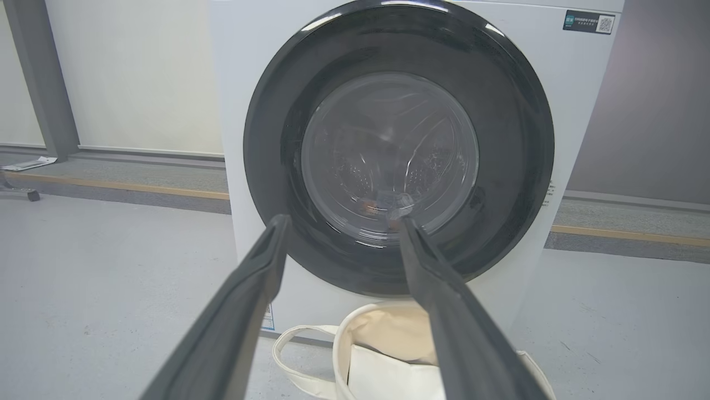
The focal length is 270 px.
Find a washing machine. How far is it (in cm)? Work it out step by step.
Location: (407, 104)
Opposite edges: (226, 166), (572, 166)
Apparent size = 572 - 226 = 346 px
Actual size: about 59.0 cm
Depth = focal length * actual size / apparent size = 270 * 59.0 / 346 = 46.0 cm
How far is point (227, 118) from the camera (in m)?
0.470
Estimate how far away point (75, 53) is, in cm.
136.9
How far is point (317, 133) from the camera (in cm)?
48.4
